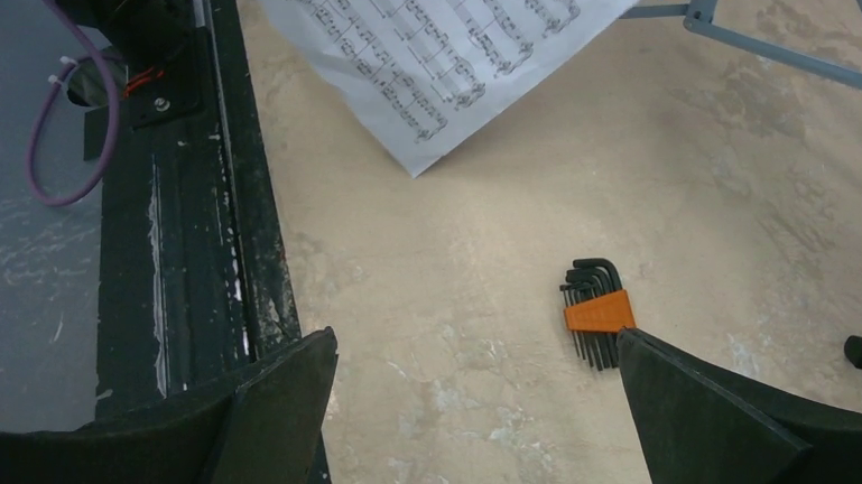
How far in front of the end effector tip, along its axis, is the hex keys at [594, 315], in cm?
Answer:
~12.0cm
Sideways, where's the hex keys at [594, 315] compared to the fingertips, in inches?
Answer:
3.1in to the right
